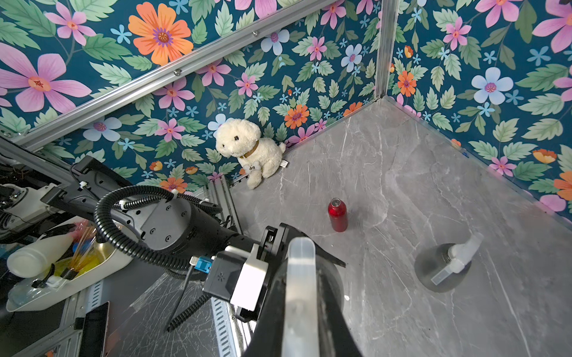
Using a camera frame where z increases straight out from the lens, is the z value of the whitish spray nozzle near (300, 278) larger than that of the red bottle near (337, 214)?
no
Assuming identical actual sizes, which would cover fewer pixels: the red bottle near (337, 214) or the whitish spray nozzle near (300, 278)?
the red bottle
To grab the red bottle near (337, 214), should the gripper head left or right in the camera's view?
right
